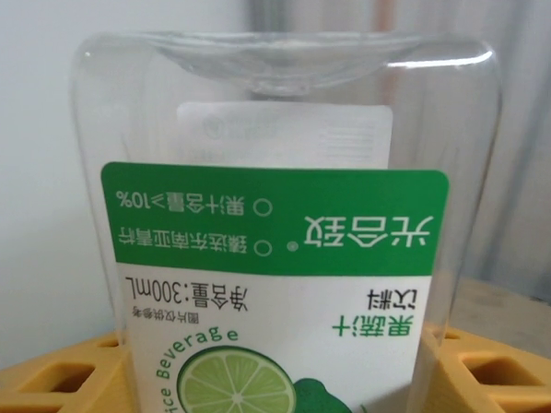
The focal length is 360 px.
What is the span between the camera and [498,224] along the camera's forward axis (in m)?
0.761

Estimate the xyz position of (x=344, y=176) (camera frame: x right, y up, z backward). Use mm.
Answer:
(10, 4, -51)

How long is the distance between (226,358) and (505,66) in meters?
0.750

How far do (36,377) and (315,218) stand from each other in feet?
0.195

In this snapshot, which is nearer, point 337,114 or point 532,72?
point 337,114

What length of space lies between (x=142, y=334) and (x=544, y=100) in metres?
0.768

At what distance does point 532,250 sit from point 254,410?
0.871 metres

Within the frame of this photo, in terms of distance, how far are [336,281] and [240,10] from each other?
89.8 centimetres

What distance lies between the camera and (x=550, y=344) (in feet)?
2.103

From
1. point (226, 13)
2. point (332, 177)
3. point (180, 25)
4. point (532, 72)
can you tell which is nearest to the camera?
point (332, 177)

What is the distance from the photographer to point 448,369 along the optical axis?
0.216 feet

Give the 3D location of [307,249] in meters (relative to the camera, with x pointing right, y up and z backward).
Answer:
(0.005, -0.006, -0.054)

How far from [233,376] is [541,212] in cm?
83.3

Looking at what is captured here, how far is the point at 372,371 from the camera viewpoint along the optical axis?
6.2 cm

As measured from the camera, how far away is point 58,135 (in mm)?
564

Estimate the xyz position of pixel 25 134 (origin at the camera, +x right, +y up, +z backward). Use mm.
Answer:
(-374, 108, -525)

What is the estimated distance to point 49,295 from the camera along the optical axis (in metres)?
0.624

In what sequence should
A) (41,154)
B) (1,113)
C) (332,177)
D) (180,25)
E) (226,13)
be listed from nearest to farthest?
(332,177) < (1,113) < (41,154) < (180,25) < (226,13)

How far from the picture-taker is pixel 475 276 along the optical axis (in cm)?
84.6

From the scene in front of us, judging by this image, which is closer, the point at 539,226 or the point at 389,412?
the point at 389,412

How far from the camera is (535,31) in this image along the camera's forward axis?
584 millimetres

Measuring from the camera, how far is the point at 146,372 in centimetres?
6.6
